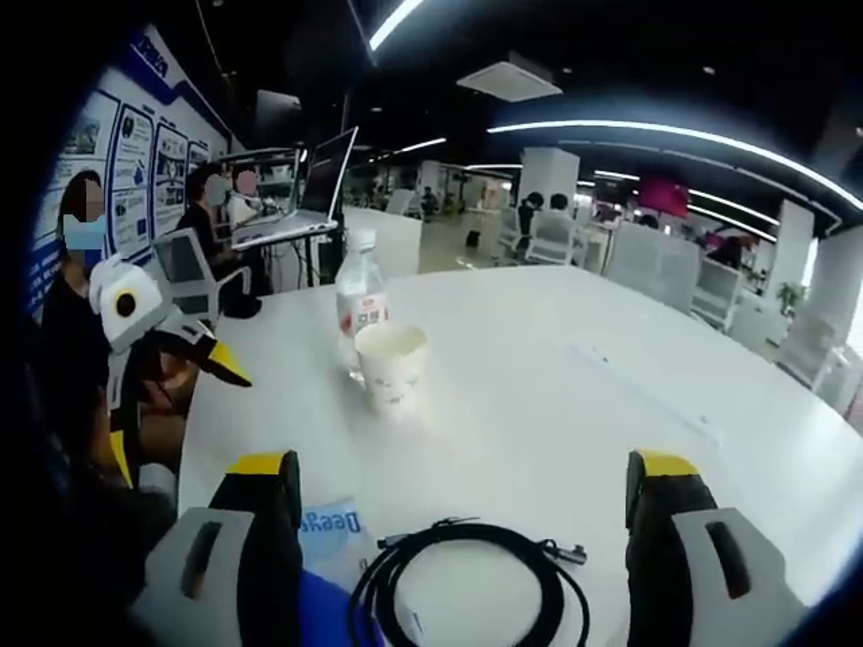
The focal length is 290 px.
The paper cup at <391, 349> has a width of 5.9 cm.
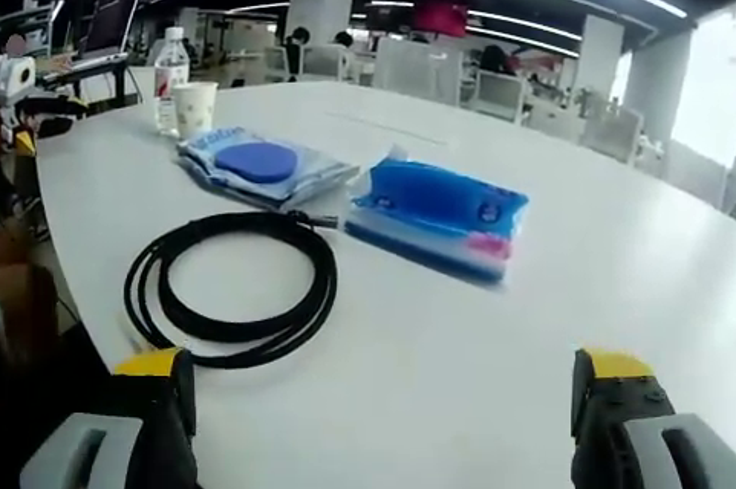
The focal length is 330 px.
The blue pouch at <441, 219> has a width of 7.4 cm.
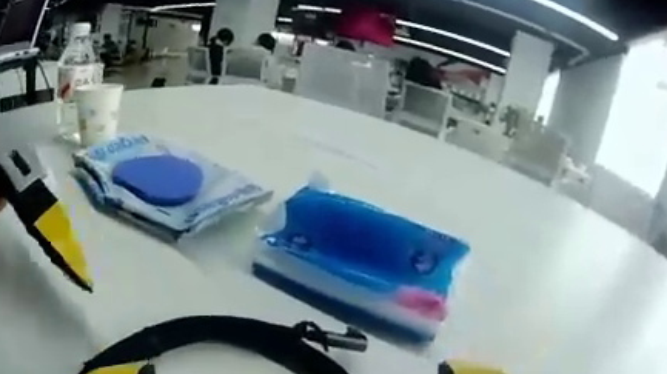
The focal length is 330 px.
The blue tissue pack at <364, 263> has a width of 7.7 cm.
